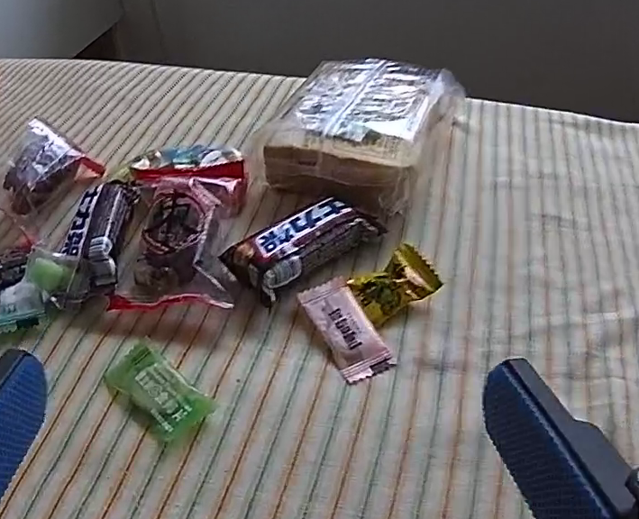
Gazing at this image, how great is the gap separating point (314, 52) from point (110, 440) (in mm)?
682

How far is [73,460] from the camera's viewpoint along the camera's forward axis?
0.608ft

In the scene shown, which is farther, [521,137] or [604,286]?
[521,137]

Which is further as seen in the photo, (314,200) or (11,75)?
(11,75)

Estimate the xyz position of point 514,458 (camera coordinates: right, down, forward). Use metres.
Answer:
(0.038, 0.038, 0.098)

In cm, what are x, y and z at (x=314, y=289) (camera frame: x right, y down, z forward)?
(-0.2, 1.3, 24.5)

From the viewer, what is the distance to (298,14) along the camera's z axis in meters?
0.729

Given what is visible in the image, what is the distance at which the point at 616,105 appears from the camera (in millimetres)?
705

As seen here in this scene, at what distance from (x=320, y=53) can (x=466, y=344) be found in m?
0.631

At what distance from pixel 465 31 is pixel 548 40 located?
118mm

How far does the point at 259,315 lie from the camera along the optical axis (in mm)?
241

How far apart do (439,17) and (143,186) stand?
22.31 inches

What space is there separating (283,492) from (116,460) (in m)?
0.063

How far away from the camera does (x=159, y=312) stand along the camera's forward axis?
0.788 feet

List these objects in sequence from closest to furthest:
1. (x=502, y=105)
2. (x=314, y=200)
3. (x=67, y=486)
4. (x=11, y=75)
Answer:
(x=67, y=486), (x=314, y=200), (x=502, y=105), (x=11, y=75)

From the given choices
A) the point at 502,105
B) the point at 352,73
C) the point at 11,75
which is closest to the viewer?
the point at 352,73

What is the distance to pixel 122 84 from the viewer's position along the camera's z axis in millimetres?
382

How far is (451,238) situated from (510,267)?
1.32 inches

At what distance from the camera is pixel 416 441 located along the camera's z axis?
0.197 meters

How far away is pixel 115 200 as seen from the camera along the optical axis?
260 mm

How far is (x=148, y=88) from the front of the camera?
1.243 ft

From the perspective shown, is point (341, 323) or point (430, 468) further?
point (341, 323)

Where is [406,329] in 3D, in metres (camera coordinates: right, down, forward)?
(0.038, 0.030, 0.236)
